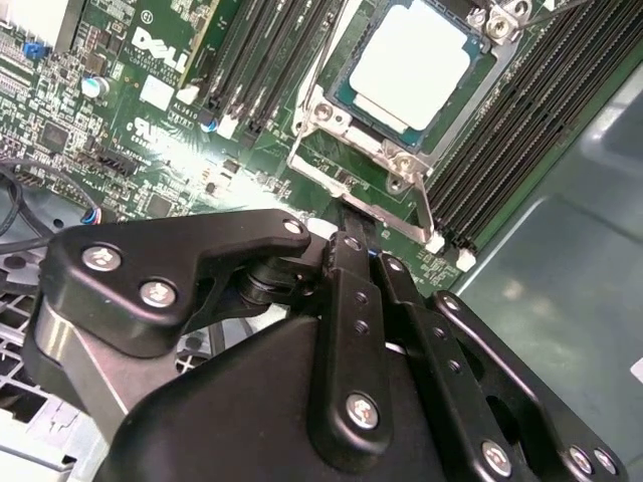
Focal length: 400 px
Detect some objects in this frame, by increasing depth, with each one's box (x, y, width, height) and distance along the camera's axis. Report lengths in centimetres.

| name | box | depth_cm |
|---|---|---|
| black memory slot | [237, 0, 69, 117] | 17.5 |
| black memory slot | [199, 0, 62, 97] | 17.7 |
| black memory slot | [466, 11, 177, 226] | 18.1 |
| black memory slot | [210, 0, 67, 114] | 18.5 |
| black cable | [208, 322, 18, 34] | 18.6 |
| black memory slot | [251, 0, 83, 131] | 19.1 |
| green circuit board | [0, 0, 493, 295] | 19.2 |
| black memory slot | [428, 11, 154, 206] | 20.0 |
| black memory slot | [443, 11, 163, 221] | 20.1 |
| black cable | [9, 184, 44, 53] | 20.9 |

